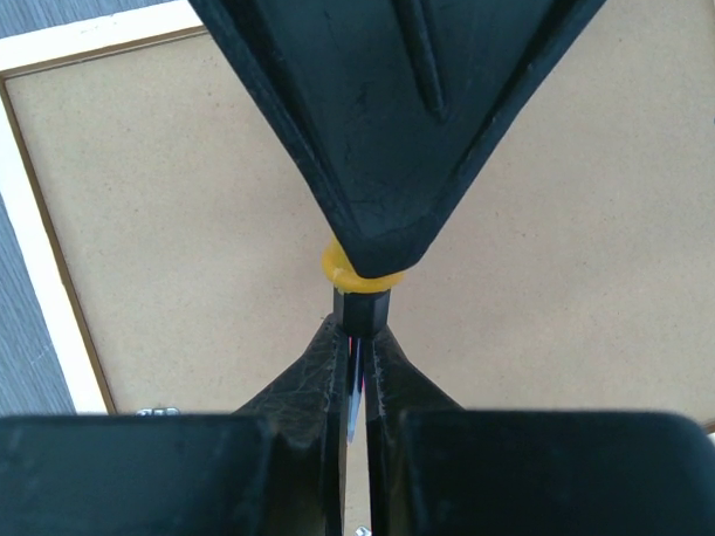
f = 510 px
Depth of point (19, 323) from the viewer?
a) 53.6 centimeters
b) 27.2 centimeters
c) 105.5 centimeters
b
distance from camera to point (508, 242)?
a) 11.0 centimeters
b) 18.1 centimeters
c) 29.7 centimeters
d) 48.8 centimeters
c
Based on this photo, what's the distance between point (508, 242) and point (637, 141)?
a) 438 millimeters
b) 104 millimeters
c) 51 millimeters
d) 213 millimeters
b
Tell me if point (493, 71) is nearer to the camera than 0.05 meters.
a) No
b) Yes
a
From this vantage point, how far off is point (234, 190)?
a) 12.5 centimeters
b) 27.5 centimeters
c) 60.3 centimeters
b
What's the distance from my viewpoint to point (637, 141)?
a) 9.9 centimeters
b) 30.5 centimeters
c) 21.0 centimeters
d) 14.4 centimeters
b
